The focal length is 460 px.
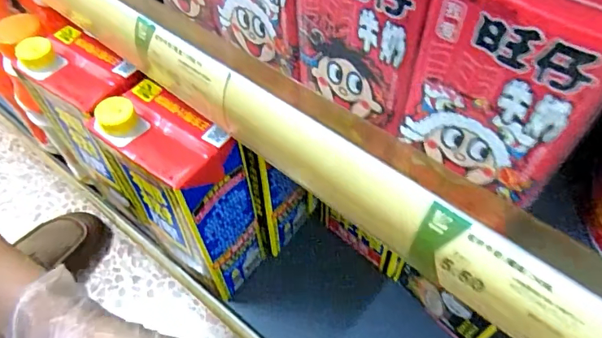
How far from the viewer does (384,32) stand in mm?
142

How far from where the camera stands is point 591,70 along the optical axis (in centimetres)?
10.8

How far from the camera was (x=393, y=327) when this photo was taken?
0.44 metres

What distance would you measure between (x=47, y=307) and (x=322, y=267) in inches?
10.63

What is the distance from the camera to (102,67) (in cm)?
34.1

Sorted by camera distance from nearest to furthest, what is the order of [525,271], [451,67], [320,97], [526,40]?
1. [526,40]
2. [451,67]
3. [525,271]
4. [320,97]

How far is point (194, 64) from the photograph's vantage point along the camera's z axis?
225 mm

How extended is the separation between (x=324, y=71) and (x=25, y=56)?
262mm

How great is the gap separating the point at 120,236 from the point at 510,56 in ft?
2.01

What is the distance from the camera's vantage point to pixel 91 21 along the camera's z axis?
28.4 centimetres

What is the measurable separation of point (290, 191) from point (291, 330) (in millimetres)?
139

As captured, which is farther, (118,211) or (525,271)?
(118,211)

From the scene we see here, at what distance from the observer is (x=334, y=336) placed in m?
0.43

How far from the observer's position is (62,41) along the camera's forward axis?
359mm

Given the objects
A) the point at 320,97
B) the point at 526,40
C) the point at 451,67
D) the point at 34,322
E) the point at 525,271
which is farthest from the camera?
the point at 34,322

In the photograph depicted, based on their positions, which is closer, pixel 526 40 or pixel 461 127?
pixel 526 40

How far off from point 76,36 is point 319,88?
0.872 ft

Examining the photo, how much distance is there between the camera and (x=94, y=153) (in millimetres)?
388

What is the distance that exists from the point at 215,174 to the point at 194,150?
0.02 metres

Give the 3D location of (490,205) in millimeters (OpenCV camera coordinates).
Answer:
(67, 13, 162)

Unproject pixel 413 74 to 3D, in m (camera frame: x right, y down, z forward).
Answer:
(0.036, -0.030, 0.145)

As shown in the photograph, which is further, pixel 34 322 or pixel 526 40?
pixel 34 322

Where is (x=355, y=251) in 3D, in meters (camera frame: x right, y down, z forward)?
(0.054, 0.082, 0.455)
